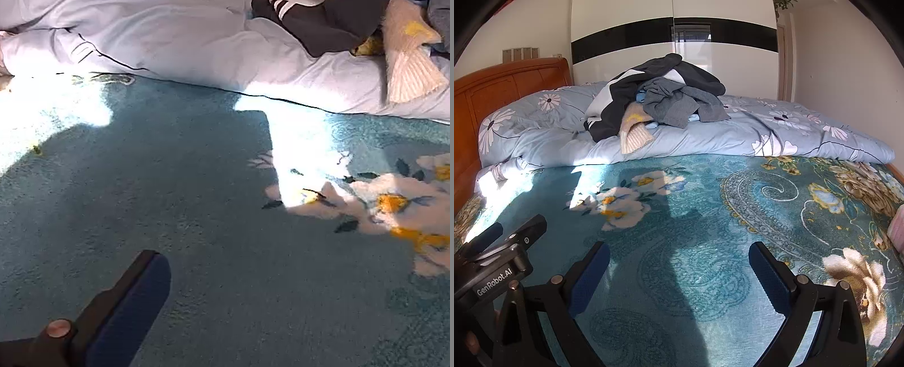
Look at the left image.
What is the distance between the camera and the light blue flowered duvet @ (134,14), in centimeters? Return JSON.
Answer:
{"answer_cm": 37.5}
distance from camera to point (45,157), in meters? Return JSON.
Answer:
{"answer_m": 0.300}
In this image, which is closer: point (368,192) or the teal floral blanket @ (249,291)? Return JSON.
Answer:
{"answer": "teal floral blanket @ (249,291)"}
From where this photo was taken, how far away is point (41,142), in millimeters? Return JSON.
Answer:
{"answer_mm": 321}
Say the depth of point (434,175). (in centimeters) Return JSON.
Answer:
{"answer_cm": 26.3}
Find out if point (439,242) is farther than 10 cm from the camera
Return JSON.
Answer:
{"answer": true}
